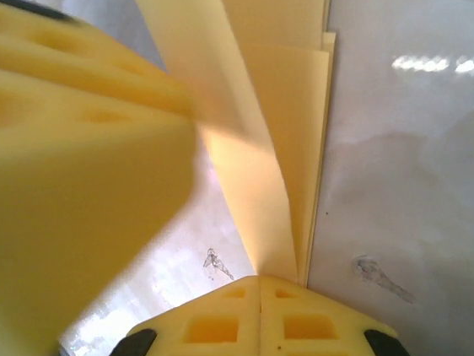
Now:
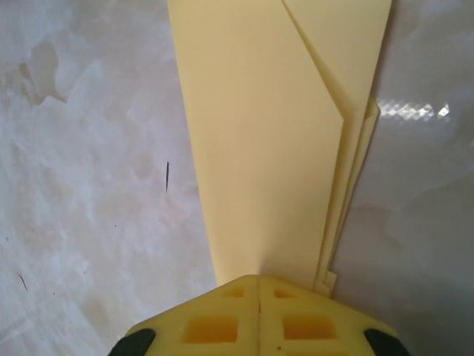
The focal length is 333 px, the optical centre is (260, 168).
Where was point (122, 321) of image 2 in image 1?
[141, 266]
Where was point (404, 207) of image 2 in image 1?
[444, 132]
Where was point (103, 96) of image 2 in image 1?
[109, 28]
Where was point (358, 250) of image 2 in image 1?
[384, 188]
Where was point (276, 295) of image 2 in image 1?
on the gripper
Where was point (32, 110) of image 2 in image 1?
hidden
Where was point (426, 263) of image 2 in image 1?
[468, 202]
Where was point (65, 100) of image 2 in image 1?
hidden
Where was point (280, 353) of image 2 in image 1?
on the gripper
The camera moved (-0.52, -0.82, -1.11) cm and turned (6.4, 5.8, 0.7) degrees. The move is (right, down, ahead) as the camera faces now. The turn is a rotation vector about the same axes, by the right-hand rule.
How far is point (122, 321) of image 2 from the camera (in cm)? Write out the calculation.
Match in image 1: (141, 266)
Lens distortion: small
Corrected for the turn = (141, 266) rotated by (-6.4, -5.8, -0.7) degrees = (97, 315)
Shift in x = 97 − 122 = -25 px
Pixels from centre = 97 − 260 = -163 px
Depth = (focal length × move right − pixels from centre × move ahead) ÷ shift = (333 × (-0.52) − (-163) × (-1.11)) ÷ (-25) = (-173.16 − 180.93) ÷ (-25) = -354.09 ÷ (-25) = 14.2 cm
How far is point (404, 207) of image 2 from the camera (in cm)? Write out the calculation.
Match in image 1: (444, 132)
Lens distortion: small
Corrected for the turn = (444, 132) rotated by (-6.4, -5.8, -0.7) degrees = (401, 168)
Shift in y = 168 − 207 = -39 px
Pixels from centre = 168 − 168 = 0 px
Depth = (focal length × move down − pixels from centre × move ahead) ÷ shift = (333 × (-0.82) − 0 × (-1.11)) ÷ (-39) = (-273.06 − 0) ÷ (-39) = -273.06 ÷ (-39) = 7.0 cm
